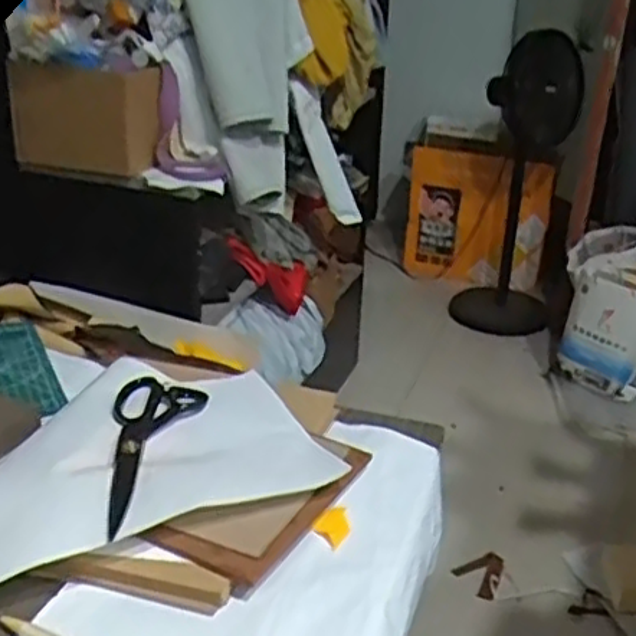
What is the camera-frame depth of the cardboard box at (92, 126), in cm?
124.1
